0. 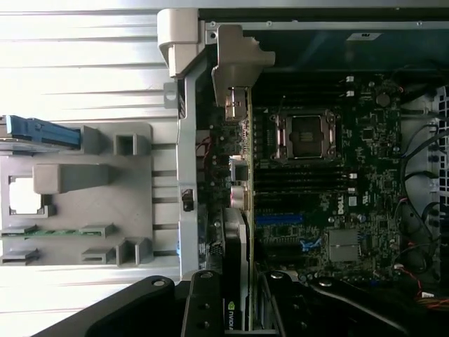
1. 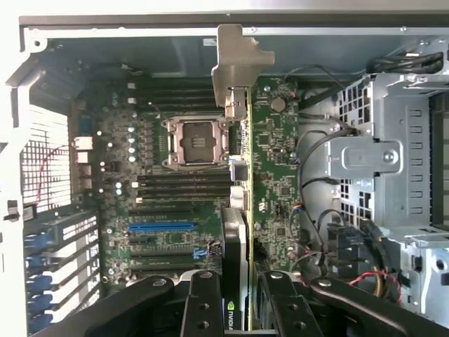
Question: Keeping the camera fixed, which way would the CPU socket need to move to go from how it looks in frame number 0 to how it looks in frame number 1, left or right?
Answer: Left

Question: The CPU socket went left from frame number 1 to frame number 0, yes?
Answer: No

